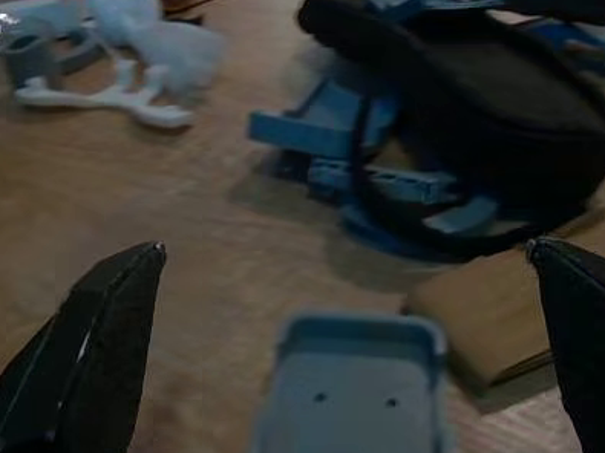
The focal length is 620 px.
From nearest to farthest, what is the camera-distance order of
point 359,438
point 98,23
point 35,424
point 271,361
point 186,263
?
point 35,424
point 359,438
point 271,361
point 186,263
point 98,23

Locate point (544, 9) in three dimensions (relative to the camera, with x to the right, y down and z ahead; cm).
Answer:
(12.6, -11.3, 31.0)

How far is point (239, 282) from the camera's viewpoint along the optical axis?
0.717ft

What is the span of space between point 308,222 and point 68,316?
0.17 m

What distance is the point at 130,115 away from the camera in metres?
0.32

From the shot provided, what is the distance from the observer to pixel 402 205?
22.1 centimetres

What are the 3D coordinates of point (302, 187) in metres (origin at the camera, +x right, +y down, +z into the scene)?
(0.000, -0.017, 0.262)

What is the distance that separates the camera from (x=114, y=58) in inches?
15.07

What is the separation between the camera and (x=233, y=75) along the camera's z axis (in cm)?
35.5

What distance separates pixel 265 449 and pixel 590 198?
14.7cm

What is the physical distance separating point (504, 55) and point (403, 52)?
5.6 centimetres

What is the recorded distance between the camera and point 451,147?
23.0 centimetres

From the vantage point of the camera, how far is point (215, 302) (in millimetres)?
211

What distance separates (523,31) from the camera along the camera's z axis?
0.29m

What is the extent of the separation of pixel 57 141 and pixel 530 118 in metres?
0.23

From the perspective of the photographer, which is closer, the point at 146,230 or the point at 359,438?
the point at 359,438

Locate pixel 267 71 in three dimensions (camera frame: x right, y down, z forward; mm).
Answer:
(-21, -92, 356)

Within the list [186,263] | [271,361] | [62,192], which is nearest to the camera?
[271,361]

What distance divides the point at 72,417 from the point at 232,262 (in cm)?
15.6

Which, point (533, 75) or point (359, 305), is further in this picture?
point (533, 75)

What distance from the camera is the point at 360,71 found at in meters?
0.33

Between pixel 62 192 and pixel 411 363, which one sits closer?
pixel 411 363
